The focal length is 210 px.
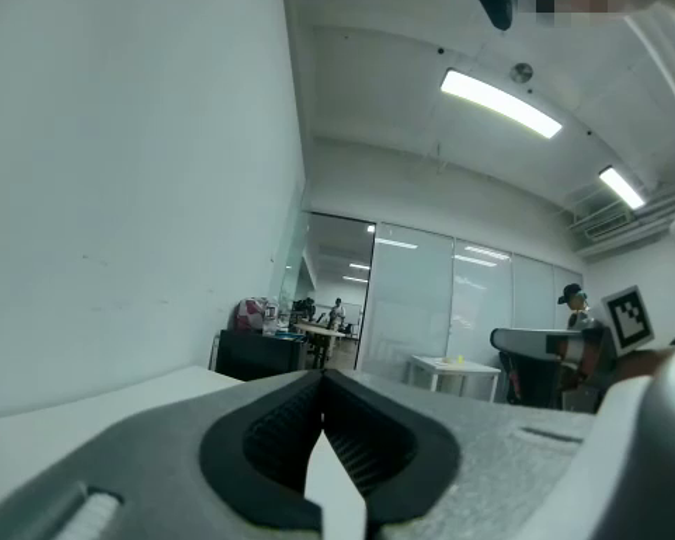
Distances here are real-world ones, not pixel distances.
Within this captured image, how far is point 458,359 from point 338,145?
127.11 inches

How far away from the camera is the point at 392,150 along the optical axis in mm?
2862

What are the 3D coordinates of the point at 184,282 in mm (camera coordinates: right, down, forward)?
(-518, 44, 618)

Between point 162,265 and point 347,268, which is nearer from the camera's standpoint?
point 162,265

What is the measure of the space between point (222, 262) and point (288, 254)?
1024 millimetres

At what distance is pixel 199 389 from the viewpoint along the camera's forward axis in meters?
0.54

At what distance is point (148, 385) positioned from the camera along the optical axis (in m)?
0.43

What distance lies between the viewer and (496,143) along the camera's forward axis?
2.20 m

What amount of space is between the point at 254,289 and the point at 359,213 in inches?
70.48

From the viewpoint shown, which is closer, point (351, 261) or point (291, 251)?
point (291, 251)

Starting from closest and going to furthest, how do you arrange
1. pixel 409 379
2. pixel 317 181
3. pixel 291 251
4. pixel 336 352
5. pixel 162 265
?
pixel 162 265, pixel 291 251, pixel 409 379, pixel 317 181, pixel 336 352

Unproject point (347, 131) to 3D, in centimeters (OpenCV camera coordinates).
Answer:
(15.6, -189.2, 258.5)

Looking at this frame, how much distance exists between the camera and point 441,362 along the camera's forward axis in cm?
202.9

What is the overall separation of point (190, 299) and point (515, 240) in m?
3.92

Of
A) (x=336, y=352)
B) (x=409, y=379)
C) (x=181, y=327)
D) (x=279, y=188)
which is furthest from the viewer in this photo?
(x=336, y=352)

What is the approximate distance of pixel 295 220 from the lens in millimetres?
2000

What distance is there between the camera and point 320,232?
127.10 inches

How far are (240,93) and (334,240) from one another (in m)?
2.76

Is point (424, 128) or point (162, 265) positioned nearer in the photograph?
point (162, 265)

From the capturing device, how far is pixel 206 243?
0.72 meters

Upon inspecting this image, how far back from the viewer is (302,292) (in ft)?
11.74

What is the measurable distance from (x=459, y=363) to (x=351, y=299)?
1.92 metres

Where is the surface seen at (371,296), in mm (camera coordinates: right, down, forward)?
(403, 318, 2508)
